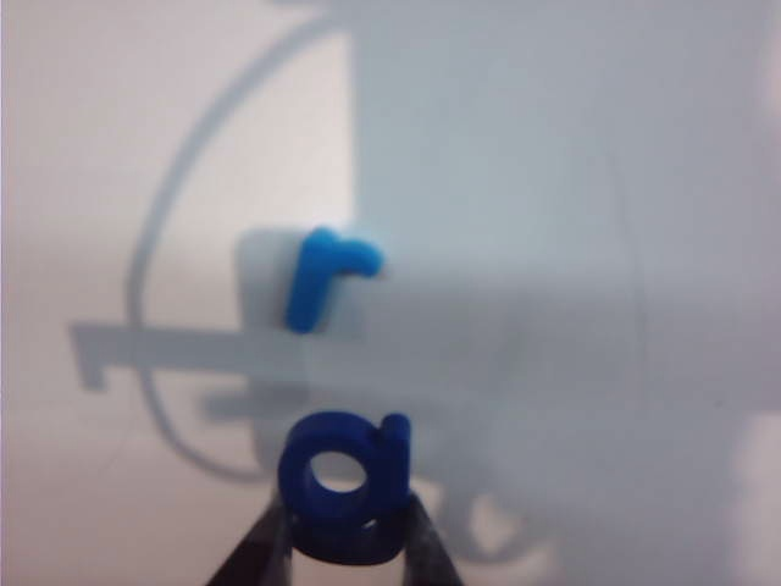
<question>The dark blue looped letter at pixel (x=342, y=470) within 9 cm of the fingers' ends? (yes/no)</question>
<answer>yes</answer>
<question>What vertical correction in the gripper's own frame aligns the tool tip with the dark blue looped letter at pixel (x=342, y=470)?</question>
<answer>3.0 cm down</answer>
